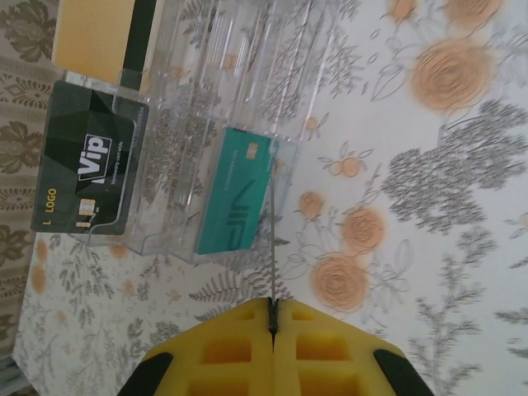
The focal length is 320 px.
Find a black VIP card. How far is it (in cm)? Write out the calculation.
Location: (92, 146)
Edge pixels: (75, 232), (101, 92)
Apparent size = √((101 - 75)² + (232 - 92)²) = 142 px
True size ≈ 9.2 cm
Depth = focal length · true size / apparent size = 320 · 9.2 / 142 = 20.7 cm
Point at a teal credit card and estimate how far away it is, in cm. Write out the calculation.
Location: (229, 226)
Edge pixels: (223, 252), (253, 134)
Apparent size = √((253 - 223)² + (252 - 134)²) = 122 px
True size ≈ 8.6 cm
Depth = focal length · true size / apparent size = 320 · 8.6 / 122 = 22.6 cm
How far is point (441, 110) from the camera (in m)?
0.189
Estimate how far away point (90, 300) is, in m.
0.369
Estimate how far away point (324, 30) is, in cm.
22.3
